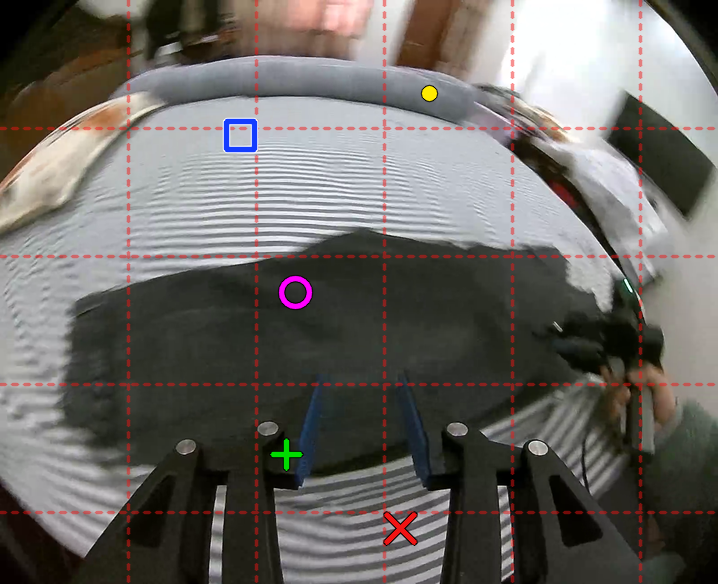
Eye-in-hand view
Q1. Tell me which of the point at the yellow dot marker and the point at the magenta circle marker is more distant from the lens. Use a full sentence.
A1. Comparing the point at the magenta circle marker and the point at the yellow dot marker, the more distant object is the point at the yellow dot marker.

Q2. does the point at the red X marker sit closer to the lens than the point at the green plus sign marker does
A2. No.

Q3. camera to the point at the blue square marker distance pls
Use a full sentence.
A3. Relative to the camera, the point at the blue square marker sits at a depth of 18.5 in.

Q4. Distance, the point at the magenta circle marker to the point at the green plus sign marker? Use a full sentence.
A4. As the crow flies, the point at the magenta circle marker to the point at the green plus sign marker is 8.4 in.

